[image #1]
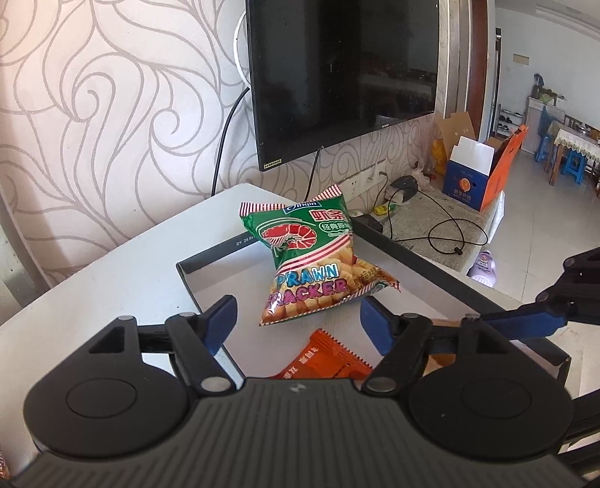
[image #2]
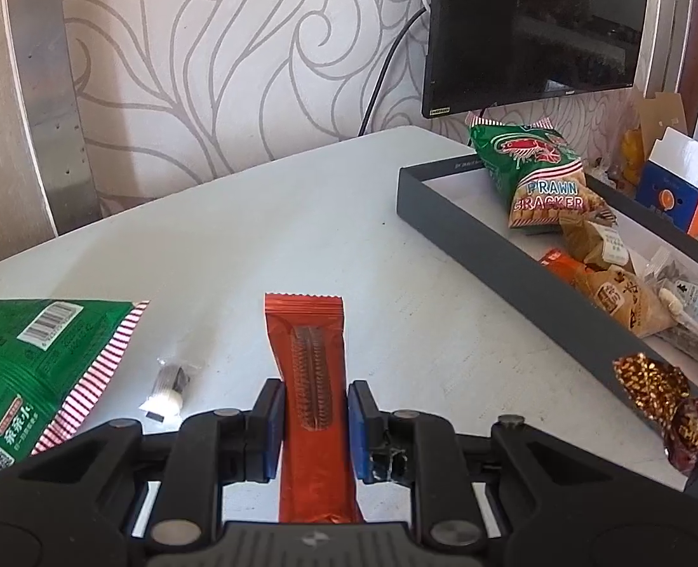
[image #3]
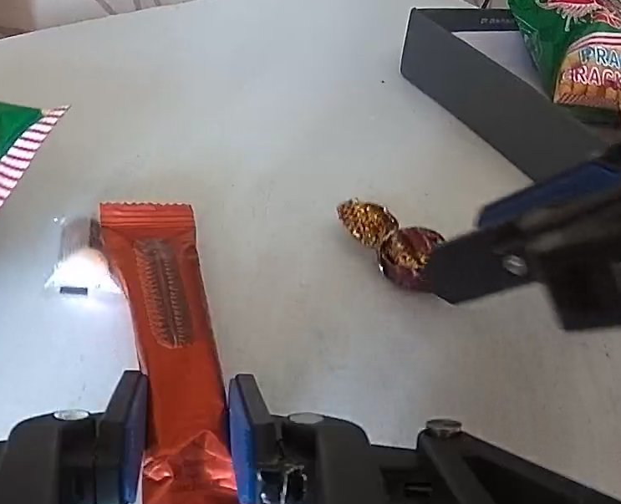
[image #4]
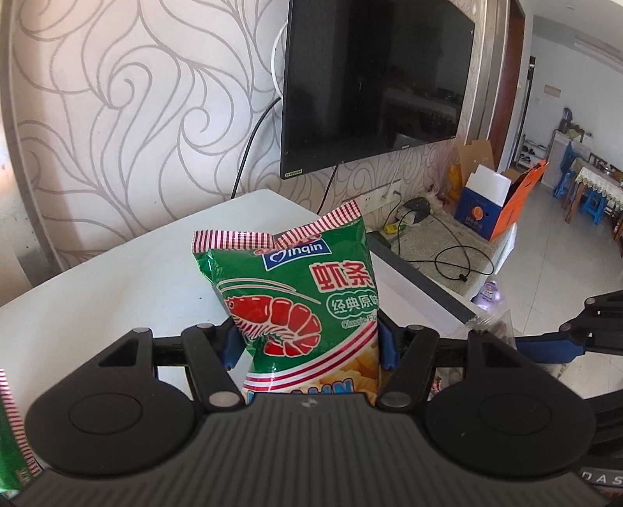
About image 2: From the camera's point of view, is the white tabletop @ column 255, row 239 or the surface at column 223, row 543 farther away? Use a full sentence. Checking the surface at column 223, row 543 against the white tabletop @ column 255, row 239, the farther from the camera turns out to be the white tabletop @ column 255, row 239.
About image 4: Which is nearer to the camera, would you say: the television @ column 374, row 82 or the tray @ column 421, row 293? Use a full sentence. Weighing the television @ column 374, row 82 against the tray @ column 421, row 293 for camera distance, the nearer is the tray.
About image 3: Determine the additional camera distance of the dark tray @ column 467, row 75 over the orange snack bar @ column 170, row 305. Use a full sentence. The extra depth of the dark tray @ column 467, row 75 over the orange snack bar @ column 170, row 305 is 139 millimeters.
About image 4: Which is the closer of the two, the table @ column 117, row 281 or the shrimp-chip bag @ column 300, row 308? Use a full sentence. The table @ column 117, row 281 and the shrimp-chip bag @ column 300, row 308 differ in depth, and the closer of them is the shrimp-chip bag.
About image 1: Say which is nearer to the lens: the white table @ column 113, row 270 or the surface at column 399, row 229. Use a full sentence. Comparing the white table @ column 113, row 270 with the surface at column 399, row 229, the nearer to the camera is the white table @ column 113, row 270.
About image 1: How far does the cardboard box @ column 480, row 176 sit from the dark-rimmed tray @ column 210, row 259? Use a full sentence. From the dark-rimmed tray @ column 210, row 259 to the cardboard box @ column 480, row 176 it is 1143 millimeters.
